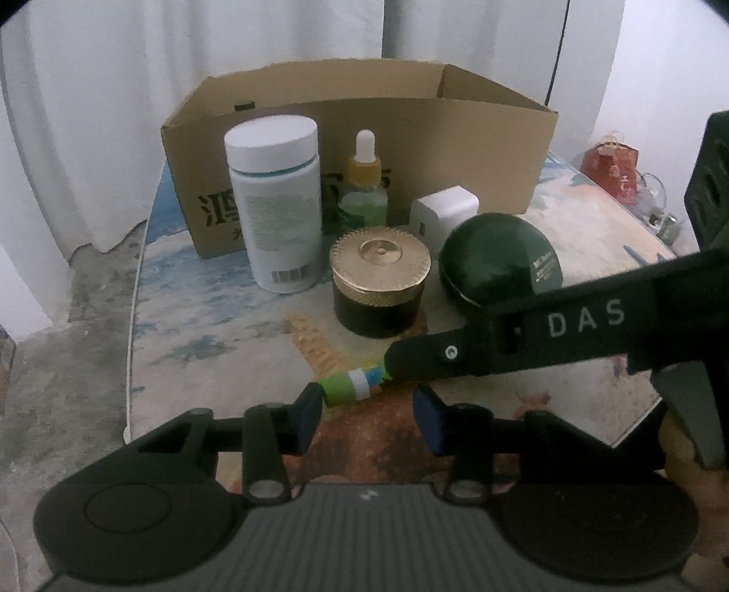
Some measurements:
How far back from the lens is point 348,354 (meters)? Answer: Around 0.197 meters.
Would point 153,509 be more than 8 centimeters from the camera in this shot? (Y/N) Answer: N.
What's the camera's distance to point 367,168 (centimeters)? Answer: Around 19.3 centimeters.
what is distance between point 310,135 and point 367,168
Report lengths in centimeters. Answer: Around 4.8 centimeters.
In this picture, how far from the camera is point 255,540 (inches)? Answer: Around 1.8 inches.
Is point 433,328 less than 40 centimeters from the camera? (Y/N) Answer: Y.
